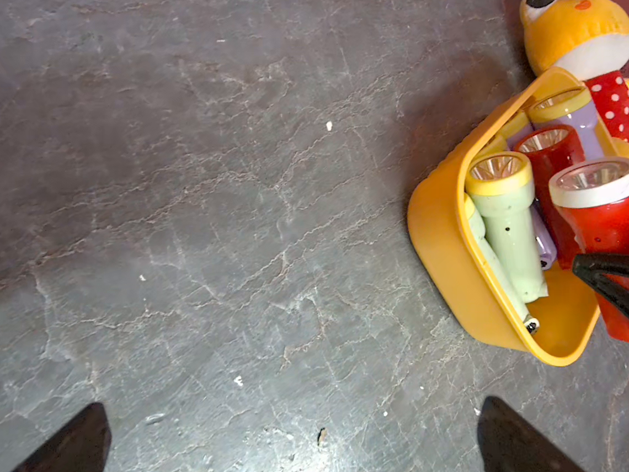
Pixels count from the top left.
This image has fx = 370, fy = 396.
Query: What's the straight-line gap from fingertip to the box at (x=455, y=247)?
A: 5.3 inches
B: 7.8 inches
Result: B
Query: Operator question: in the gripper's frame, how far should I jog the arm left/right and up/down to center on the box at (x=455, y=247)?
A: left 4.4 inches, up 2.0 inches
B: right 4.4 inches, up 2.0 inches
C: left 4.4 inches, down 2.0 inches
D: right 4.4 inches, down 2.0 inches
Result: D
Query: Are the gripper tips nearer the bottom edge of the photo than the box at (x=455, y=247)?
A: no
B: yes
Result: B
